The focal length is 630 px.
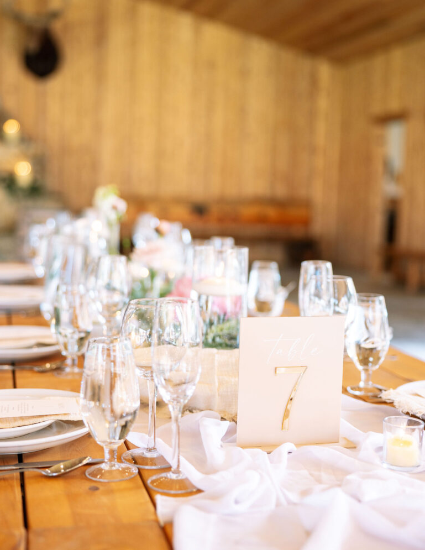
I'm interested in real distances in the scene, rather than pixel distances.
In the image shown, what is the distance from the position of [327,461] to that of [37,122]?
8089 millimetres

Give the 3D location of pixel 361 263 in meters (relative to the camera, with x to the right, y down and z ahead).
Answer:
(2.23, -0.17, 9.45)

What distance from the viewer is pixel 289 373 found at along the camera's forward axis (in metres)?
0.83

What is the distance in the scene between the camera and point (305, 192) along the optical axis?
32.9 ft

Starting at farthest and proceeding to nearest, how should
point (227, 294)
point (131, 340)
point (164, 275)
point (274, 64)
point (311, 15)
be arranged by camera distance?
point (274, 64), point (311, 15), point (164, 275), point (227, 294), point (131, 340)

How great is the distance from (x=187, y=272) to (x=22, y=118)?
277 inches

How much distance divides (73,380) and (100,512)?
53 cm

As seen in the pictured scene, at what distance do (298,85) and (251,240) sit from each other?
8.08ft

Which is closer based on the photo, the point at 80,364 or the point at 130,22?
the point at 80,364

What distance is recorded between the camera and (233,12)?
8317mm

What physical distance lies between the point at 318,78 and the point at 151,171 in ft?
10.0

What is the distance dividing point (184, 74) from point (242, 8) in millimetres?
1233

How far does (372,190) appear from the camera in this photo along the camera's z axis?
9.16 m

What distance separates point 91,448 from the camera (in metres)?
0.84

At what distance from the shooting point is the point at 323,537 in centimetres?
60

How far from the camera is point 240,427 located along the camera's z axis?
2.67ft

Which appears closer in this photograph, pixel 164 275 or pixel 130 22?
pixel 164 275

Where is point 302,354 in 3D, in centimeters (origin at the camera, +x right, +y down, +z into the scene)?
(12, 11, 84)

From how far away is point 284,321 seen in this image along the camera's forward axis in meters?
0.82

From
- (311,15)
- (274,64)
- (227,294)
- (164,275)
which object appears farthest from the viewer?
(274,64)

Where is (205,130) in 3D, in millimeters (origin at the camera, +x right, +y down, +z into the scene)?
(-96, -2082, 9099)

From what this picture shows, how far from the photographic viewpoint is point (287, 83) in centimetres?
952

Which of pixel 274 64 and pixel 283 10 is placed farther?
pixel 274 64
